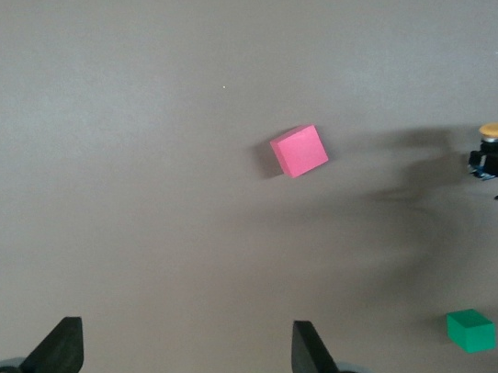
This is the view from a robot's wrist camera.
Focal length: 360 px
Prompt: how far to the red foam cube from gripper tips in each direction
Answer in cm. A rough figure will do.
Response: right: 14, up: 11 and forward: 37

